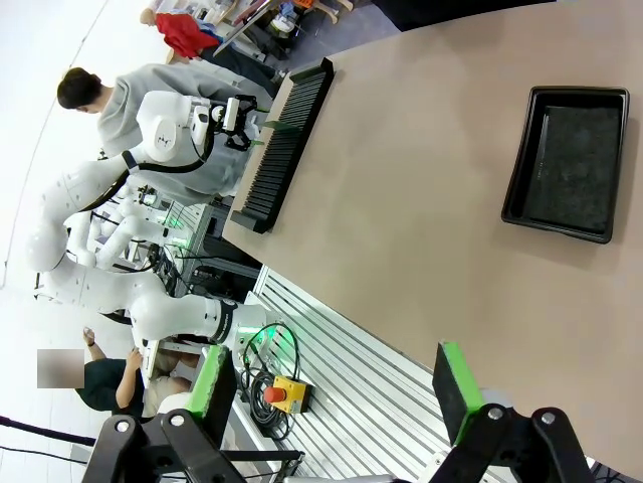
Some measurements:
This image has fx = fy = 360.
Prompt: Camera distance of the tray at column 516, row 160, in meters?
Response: 0.384 m from the camera.

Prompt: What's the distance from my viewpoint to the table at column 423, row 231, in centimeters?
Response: About 51.1 cm.

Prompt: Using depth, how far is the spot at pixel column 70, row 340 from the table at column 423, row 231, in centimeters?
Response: About 421.4 cm, straight-line.

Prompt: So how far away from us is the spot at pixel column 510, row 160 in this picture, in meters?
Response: About 0.421 m.

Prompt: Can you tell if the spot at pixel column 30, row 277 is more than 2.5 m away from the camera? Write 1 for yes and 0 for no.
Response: 1

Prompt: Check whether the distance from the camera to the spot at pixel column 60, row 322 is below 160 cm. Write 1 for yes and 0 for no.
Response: 0

